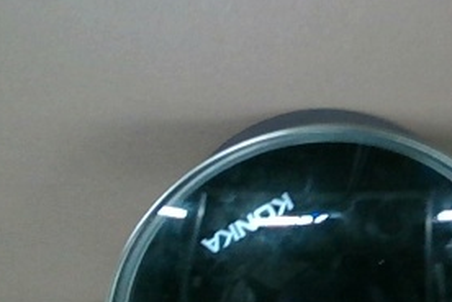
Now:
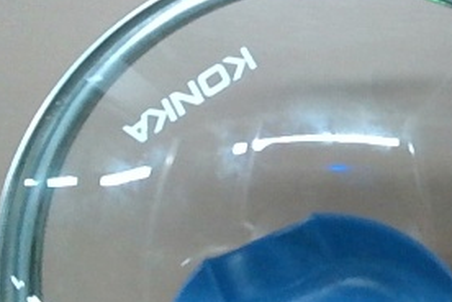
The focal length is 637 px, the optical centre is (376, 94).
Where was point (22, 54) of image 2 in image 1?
out of view
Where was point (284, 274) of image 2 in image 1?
moved
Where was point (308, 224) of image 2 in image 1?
moved
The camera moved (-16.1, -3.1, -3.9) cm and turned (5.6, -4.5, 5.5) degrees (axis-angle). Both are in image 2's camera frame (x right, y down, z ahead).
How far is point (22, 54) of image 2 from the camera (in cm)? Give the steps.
Match in image 1: out of view, so can't triangulate
Depth: about 34.8 cm
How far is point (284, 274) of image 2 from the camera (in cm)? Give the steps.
Match in image 1: it moved, so can't triangulate
Depth: about 12.3 cm
